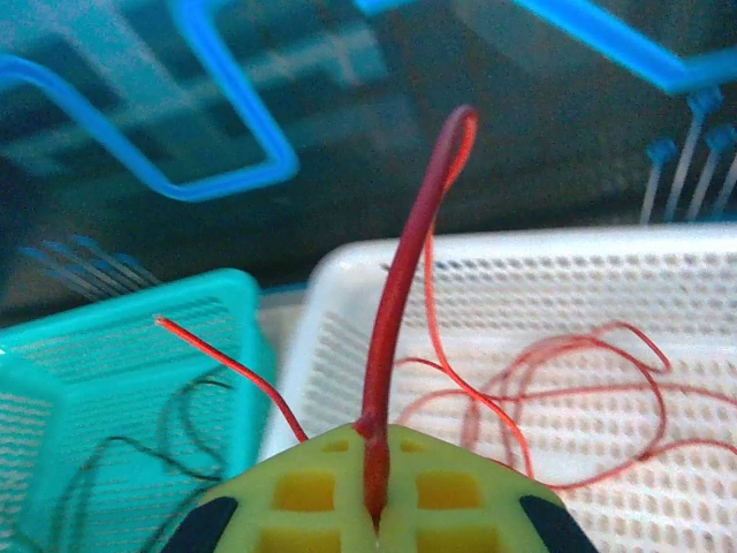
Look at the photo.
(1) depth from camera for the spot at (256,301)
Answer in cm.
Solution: The depth of the spot at (256,301) is 36.2 cm.
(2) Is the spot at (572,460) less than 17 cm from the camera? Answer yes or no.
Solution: No.
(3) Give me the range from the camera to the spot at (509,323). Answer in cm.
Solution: Looking through the camera, the spot at (509,323) is about 36.3 cm away.
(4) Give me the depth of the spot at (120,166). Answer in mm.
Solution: Measured from the camera, the spot at (120,166) is 359 mm away.
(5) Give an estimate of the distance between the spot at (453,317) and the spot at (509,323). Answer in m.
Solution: In the real scene, the spot at (453,317) and the spot at (509,323) are separated by 0.045 m, point to point.
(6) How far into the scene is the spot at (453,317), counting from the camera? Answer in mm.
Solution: The camera sees the spot at (453,317) at a depth of 376 mm.
